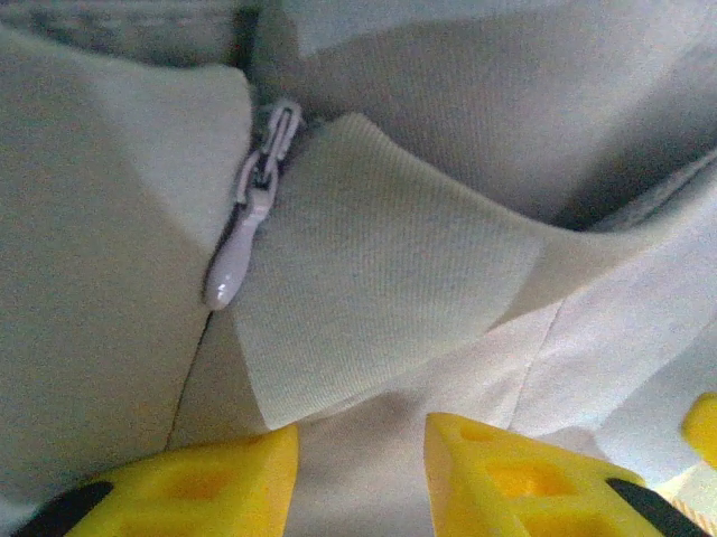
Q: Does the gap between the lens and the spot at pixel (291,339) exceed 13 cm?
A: no
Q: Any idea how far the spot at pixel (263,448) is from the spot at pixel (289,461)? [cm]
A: 1.7 cm
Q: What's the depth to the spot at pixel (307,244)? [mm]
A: 62 mm
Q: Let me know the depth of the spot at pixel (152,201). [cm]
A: 5.3 cm
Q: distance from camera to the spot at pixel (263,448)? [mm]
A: 73 mm
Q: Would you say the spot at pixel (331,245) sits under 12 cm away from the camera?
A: yes
